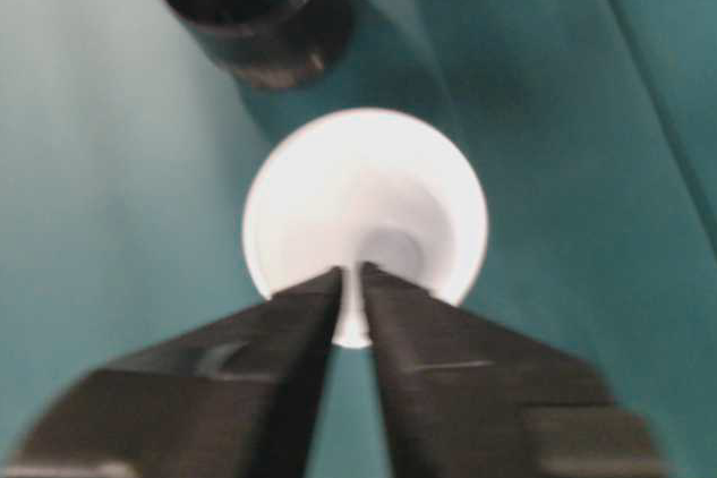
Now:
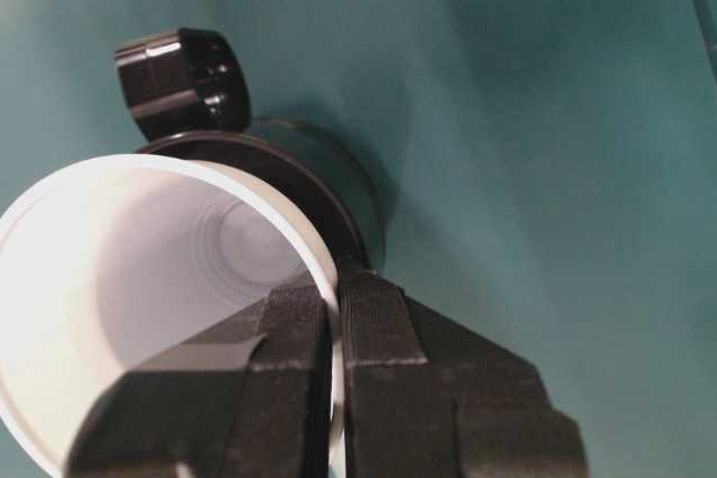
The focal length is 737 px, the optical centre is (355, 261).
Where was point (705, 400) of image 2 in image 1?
[585, 133]
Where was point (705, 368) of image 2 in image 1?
[582, 107]
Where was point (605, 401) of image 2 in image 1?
[508, 135]
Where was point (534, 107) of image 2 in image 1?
out of view
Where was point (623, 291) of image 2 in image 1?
[517, 50]
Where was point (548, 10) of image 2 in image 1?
out of view
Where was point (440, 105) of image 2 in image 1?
out of view
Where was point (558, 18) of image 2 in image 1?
out of view
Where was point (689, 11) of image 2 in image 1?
out of view
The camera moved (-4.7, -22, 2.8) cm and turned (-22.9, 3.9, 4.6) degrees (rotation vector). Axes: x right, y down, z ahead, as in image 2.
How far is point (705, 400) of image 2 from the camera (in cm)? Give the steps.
Match in image 1: (585, 133)
Lens distortion: small
Corrected for the turn = (585, 133) rotated by (22.9, -3.9, -4.6) degrees = (540, -227)
Shift in y = -227 − 400 = -627 px
Pixels from centre = -227 − 261 = -488 px
Depth = (focal length × move down − pixels from centre × move ahead) / shift = (737 × (-22) − (-488) × 2.8) / (-627) = (-16214 − (-1366.4)) / (-627) = -14847.6 / (-627) = 23.7 cm
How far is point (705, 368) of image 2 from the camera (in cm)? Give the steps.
Match in image 1: (582, 107)
Lens distortion: small
Corrected for the turn = (582, 107) rotated by (22.9, -3.9, -4.6) degrees = (537, -262)
Shift in y = -262 − 368 = -630 px
Pixels from centre = -262 − 261 = -523 px
Depth = (focal length × move down − pixels from centre × move ahead) / shift = (737 × (-22) − (-523) × 2.8) / (-630) = (-16214 − (-1464.4)) / (-630) = -14749.6 / (-630) = 23.4 cm
